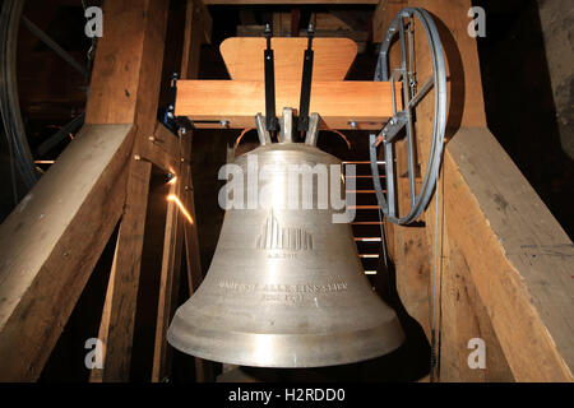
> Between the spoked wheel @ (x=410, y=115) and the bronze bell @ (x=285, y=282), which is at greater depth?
the spoked wheel
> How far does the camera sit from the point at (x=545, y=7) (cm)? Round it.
240 centimeters
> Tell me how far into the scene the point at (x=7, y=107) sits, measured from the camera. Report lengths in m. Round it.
1.54 meters
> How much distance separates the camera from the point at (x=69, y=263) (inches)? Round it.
53 inches
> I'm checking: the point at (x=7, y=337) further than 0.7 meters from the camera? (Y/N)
Y
